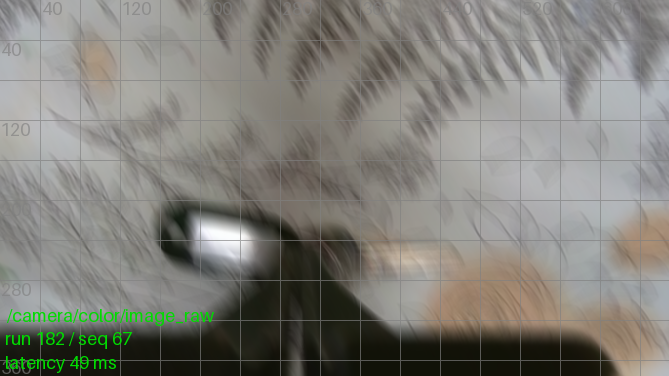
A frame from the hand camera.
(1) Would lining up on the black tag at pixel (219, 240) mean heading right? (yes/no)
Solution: no
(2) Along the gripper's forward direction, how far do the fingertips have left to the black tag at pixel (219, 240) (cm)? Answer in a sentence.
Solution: To be level with the black tag at pixel (219, 240), the gripper must still advance 0.5cm.
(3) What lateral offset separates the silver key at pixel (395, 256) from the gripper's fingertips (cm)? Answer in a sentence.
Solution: Laterally, the silver key at pixel (395, 256) lies away from the gripper tips by 3.2cm to the right.
